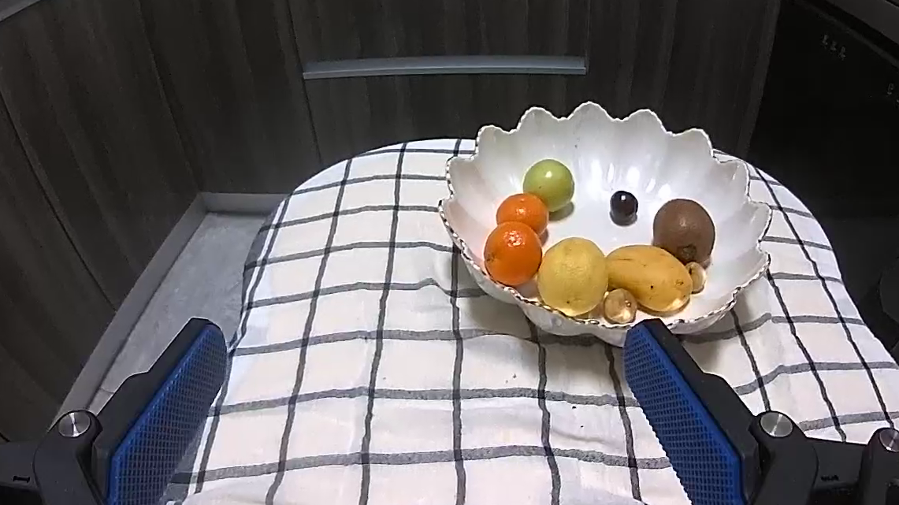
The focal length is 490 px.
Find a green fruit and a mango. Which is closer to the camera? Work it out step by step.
Green fruit: pixel (549, 183), depth ≈ 43.3 cm
Mango: pixel (649, 278), depth ≈ 33.8 cm
Compare the depths: 33.8 < 43.3
Closer: mango
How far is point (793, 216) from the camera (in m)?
0.419
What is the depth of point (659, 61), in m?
0.884
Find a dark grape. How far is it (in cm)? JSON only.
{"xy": [624, 206], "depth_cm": 42.7}
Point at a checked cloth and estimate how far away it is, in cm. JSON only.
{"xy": [431, 438], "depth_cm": 29.2}
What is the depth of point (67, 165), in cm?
76.3
